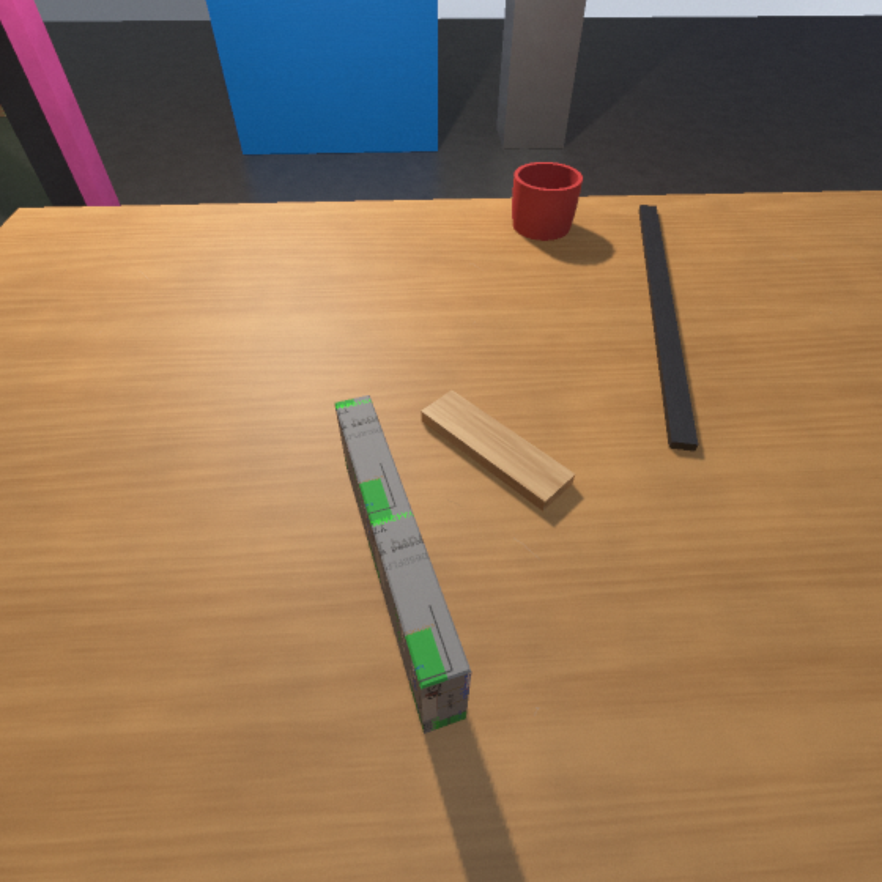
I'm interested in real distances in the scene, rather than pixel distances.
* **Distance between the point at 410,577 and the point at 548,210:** 14.0 inches
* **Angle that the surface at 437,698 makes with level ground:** 90 degrees
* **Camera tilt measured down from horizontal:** 48 degrees
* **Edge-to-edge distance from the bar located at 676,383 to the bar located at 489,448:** 2.5 inches
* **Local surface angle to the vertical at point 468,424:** 90 degrees
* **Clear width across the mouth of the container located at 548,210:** 1.9 inches
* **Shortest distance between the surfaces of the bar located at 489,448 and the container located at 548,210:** 8.2 inches
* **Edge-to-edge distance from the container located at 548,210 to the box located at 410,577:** 10.6 inches
